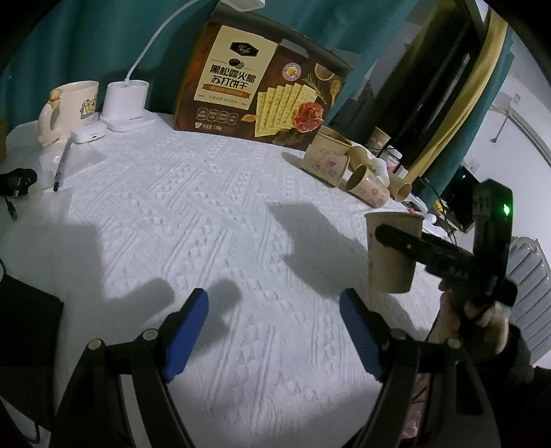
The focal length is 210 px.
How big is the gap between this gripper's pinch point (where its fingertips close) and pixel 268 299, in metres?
0.06

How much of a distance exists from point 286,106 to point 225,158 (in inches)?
7.43

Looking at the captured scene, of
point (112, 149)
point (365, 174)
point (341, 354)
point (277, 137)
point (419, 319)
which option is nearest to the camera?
point (341, 354)

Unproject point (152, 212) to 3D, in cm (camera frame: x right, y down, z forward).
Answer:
(-12.7, -2.4, 19.6)

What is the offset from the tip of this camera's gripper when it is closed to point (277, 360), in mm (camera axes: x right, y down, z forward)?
(4, 67, 21)

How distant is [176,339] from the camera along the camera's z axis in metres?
0.07

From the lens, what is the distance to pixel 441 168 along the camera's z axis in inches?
35.39

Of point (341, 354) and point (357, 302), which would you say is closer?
point (357, 302)

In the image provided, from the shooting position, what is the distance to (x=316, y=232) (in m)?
0.29

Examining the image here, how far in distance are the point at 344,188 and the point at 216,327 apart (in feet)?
1.34

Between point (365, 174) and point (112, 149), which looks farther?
point (365, 174)

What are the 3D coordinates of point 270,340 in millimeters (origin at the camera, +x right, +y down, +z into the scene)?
(-2, 88, 161)

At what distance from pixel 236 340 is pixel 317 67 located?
0.48 m

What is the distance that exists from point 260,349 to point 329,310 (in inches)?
3.51

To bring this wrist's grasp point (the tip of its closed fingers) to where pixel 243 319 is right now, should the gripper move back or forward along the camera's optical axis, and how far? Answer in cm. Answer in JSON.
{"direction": "forward", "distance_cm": 3.5}

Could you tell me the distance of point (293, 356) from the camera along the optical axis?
0.16m

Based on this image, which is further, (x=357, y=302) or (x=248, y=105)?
(x=248, y=105)

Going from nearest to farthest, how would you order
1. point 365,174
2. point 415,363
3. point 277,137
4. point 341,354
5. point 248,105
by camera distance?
1. point 415,363
2. point 341,354
3. point 248,105
4. point 365,174
5. point 277,137

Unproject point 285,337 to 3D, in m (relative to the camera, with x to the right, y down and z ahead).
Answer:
(0.011, 0.088, 0.169)

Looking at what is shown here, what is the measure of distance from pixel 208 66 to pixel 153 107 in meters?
0.20

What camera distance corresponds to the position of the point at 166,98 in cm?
36.6

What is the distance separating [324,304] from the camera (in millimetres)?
212

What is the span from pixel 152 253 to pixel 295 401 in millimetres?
175

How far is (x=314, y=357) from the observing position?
16.4 centimetres

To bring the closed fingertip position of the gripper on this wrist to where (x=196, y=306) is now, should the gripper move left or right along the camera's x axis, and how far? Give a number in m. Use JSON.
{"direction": "left", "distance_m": 0.040}

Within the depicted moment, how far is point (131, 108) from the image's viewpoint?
0.27m

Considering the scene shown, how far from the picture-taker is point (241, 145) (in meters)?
0.39
